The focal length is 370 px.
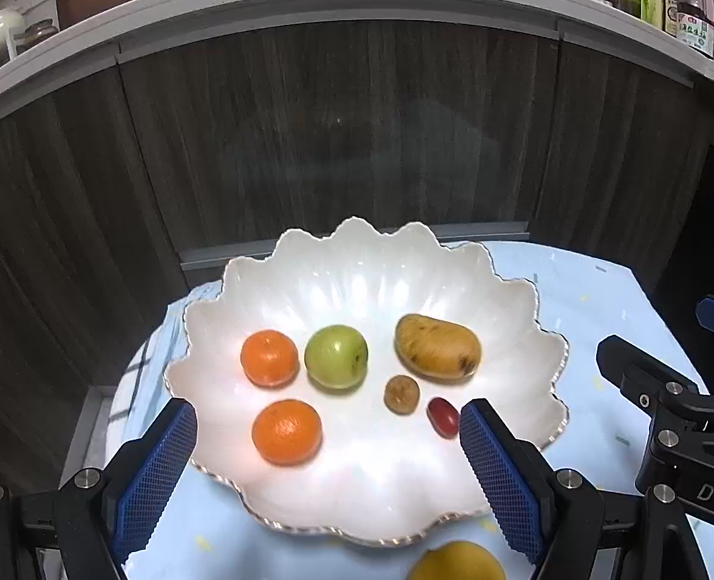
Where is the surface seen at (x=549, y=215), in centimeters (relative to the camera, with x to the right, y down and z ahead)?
(33.2, -12.9, 57.3)

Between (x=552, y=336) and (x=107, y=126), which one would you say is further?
(x=107, y=126)

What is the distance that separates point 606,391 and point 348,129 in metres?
0.42

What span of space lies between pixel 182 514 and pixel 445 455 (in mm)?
192

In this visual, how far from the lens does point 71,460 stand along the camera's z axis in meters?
0.60

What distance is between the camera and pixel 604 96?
16.95 inches

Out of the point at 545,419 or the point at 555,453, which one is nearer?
the point at 545,419

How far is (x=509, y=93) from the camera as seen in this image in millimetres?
435

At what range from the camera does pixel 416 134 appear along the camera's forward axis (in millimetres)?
469

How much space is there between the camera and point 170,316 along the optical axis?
14.06 inches

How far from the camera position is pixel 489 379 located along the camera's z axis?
284mm

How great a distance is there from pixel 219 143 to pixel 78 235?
29.8cm

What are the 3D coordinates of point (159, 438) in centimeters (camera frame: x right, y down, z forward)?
(-5.0, 3.8, 8.1)

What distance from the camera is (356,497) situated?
0.22 m

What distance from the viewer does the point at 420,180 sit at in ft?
1.69

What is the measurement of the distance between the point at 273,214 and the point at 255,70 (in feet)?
0.69

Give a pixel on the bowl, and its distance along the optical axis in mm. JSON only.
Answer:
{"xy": [381, 278], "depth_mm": 355}
